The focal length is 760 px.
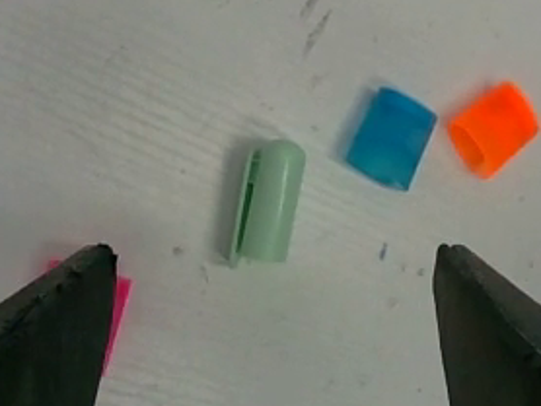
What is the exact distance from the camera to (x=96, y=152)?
24.7 cm

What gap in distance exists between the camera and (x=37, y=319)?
0.11m

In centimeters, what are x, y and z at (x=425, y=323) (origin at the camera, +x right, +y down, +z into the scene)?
(6.0, 4.6, 29.2)

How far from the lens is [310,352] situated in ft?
0.91

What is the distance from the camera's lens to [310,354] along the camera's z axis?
27.7cm

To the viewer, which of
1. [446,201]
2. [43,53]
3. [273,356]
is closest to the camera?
[43,53]

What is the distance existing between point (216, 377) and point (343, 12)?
136 millimetres

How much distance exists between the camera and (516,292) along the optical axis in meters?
0.12

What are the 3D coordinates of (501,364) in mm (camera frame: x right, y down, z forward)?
(31, 22, 102)

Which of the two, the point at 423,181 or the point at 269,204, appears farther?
the point at 423,181

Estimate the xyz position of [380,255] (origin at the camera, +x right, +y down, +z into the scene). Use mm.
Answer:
(41, 19, 284)

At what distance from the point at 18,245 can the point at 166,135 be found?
57 mm

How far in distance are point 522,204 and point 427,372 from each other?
3.06 inches

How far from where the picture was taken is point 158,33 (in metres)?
0.25

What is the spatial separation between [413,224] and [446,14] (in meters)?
0.08

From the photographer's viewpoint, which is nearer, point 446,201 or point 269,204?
point 269,204

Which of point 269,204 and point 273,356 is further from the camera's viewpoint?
point 273,356

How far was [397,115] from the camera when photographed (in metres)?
0.27

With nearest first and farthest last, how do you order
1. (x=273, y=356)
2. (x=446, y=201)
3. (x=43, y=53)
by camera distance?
(x=43, y=53) < (x=273, y=356) < (x=446, y=201)

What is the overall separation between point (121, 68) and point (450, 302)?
151mm

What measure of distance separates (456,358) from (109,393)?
0.15 m

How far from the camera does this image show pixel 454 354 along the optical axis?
0.13 m

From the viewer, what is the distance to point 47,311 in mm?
114
